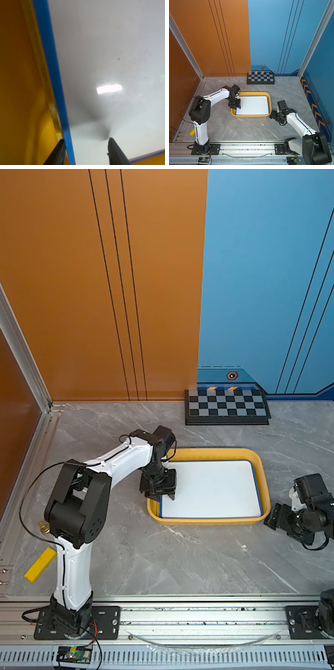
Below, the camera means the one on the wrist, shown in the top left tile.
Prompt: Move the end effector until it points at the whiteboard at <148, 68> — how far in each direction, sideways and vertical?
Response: right: 4.1 cm; up: 6.8 cm

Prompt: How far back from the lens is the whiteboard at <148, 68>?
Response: approx. 6.7 cm

